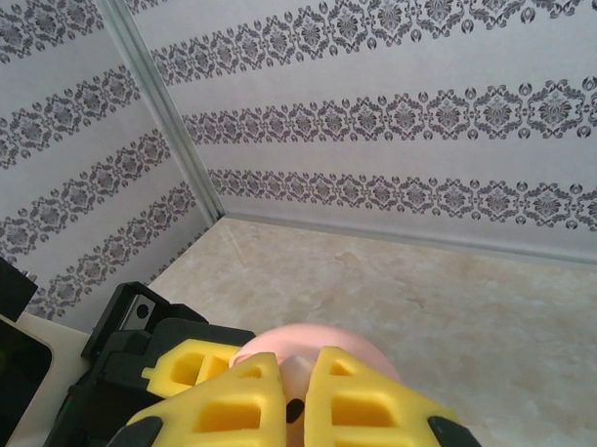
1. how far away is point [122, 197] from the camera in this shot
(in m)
0.778
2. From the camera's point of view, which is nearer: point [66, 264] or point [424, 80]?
point [424, 80]
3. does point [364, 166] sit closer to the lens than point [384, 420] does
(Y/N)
N
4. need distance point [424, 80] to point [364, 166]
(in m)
0.175
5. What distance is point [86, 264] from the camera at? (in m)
0.733
